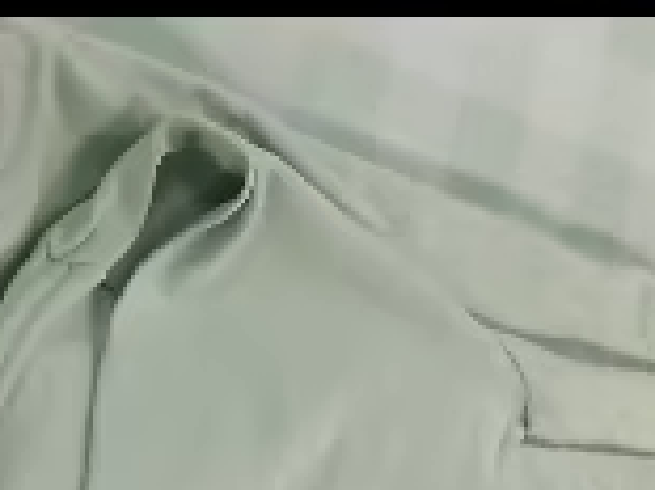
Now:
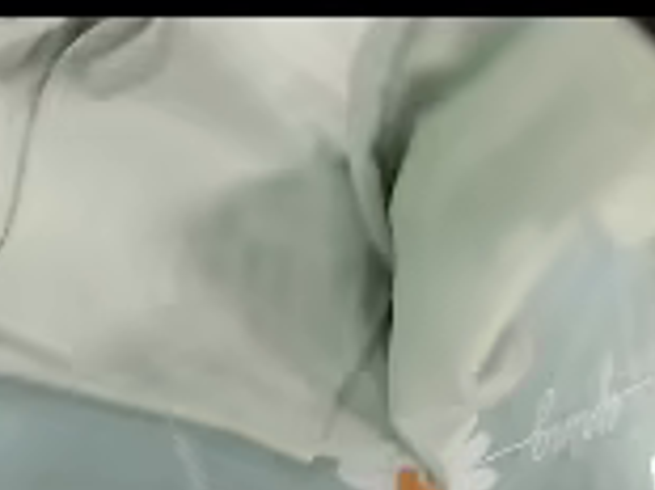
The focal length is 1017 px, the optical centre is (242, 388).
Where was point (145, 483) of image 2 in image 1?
out of view
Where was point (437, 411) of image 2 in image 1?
out of view
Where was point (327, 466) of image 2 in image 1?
out of view
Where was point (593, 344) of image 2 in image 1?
out of view
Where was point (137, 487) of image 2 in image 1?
out of view
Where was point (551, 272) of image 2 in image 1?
out of view
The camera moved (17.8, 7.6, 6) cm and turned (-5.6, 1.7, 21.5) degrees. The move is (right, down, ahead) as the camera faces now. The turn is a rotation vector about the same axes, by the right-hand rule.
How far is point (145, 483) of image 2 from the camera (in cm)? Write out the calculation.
In image 1: out of view, so can't triangulate
Depth by eye ≈ 40.5 cm
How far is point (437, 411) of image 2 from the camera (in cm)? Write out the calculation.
In image 1: out of view, so can't triangulate
Depth by eye ≈ 51.7 cm
